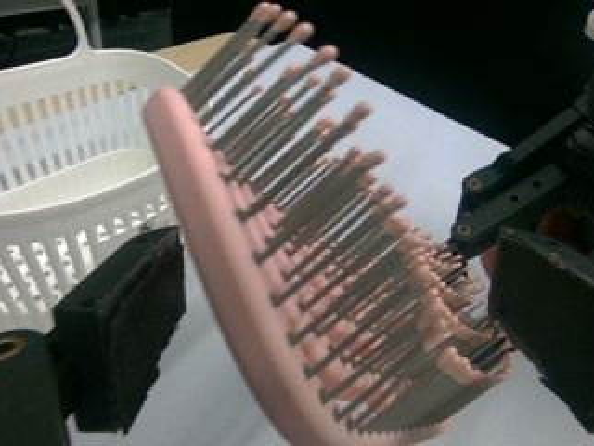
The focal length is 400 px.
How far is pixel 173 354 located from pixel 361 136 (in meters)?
0.298

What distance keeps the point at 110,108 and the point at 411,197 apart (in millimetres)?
257

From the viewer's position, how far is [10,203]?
0.802 ft

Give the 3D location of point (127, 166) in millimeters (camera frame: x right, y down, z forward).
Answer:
(-122, -41, 291)

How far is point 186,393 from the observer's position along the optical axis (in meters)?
0.212

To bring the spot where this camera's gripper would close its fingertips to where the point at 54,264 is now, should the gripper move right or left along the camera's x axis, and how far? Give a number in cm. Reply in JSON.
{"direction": "left", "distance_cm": 11.5}

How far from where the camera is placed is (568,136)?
0.505 ft

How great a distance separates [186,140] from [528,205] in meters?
0.149

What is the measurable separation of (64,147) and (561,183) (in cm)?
27.3

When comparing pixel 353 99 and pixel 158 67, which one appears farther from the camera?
pixel 353 99

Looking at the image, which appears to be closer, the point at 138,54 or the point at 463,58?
the point at 138,54

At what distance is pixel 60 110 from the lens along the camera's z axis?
0.796ft

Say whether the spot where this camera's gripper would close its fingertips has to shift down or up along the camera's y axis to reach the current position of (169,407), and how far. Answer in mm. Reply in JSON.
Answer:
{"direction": "down", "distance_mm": 87}

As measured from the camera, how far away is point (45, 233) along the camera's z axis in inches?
6.26

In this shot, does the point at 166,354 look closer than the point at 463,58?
Yes

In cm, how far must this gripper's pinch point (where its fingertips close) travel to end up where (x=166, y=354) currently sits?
15.4

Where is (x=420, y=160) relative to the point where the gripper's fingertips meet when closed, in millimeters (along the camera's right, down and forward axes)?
(118, -73, 307)

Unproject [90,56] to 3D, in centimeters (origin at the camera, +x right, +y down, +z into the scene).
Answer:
(-12.2, -9.8, 23.8)

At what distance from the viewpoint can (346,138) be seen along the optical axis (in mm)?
422

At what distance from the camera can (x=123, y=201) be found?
17.3cm

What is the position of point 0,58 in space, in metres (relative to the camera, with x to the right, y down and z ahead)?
(-1.168, -0.648, 1.594)

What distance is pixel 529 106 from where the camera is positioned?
1125 mm

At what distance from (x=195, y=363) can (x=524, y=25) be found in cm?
117.8

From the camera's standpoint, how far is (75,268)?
18.3 centimetres

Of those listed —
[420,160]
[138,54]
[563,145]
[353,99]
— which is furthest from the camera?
[353,99]

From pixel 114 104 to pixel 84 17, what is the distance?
1611mm

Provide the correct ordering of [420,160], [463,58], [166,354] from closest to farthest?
1. [166,354]
2. [420,160]
3. [463,58]
